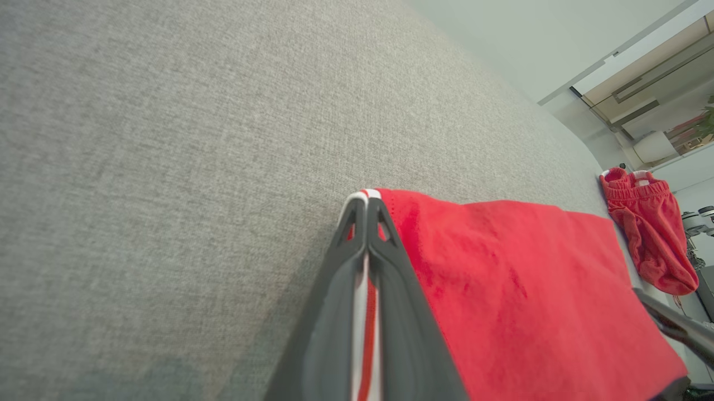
Q: Which is nearer in depth, pixel [640, 68] or pixel [274, 70]?
A: pixel [274, 70]
Q: What is the depth value of pixel [638, 114]? Use cm. Digits only.
A: 277.4
Q: What distance separates pixel [274, 70] from pixel [553, 161]? Use cm. Digits only.
A: 30.7
Q: What's the distance from my viewpoint to pixel [137, 379]? Use cm. Digits only.
A: 7.5
Q: What depth does the camera see pixel [553, 161] at? Use cm. Digits only.
A: 29.6
Q: Tell me which of pixel [534, 161] and pixel [150, 32] is more distant from the lens.
A: pixel [534, 161]
